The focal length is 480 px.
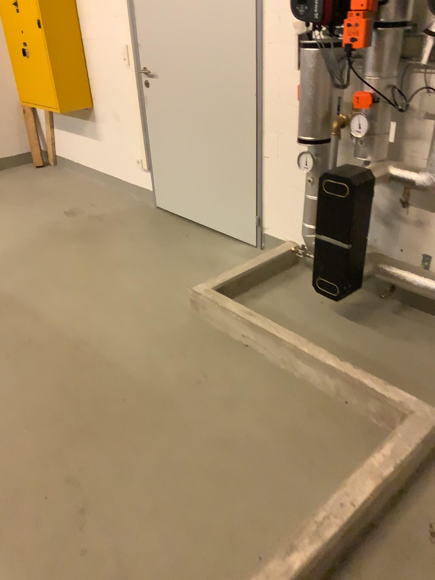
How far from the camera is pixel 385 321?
7.89ft

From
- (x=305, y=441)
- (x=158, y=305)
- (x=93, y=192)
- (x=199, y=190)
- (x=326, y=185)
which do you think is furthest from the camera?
(x=93, y=192)

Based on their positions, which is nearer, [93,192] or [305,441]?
[305,441]

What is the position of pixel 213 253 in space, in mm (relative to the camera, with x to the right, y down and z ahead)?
(-23, -195, 3146)

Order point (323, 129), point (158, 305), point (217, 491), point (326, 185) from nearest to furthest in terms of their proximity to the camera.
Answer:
point (217, 491) < point (326, 185) < point (323, 129) < point (158, 305)

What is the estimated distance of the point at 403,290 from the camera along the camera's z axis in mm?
2455

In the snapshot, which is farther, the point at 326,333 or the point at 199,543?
the point at 326,333

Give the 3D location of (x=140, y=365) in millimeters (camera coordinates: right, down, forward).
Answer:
(-349, 372, 2217)

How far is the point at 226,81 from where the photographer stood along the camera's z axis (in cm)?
286

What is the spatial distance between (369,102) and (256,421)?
1.40 metres

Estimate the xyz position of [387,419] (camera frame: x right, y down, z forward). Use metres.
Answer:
(0.64, 0.51, 1.81)

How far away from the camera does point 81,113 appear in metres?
4.20

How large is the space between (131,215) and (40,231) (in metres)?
0.69

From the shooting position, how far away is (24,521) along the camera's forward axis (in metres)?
1.55

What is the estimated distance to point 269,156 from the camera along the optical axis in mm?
2814

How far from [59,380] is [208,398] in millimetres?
679

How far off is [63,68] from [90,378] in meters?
2.91

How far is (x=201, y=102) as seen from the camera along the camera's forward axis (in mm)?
3104

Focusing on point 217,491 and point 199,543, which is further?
point 217,491

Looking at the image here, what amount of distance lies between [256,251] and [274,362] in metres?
1.11

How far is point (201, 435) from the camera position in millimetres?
1834

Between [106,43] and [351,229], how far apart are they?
8.55 ft

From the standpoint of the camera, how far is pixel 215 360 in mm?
2221
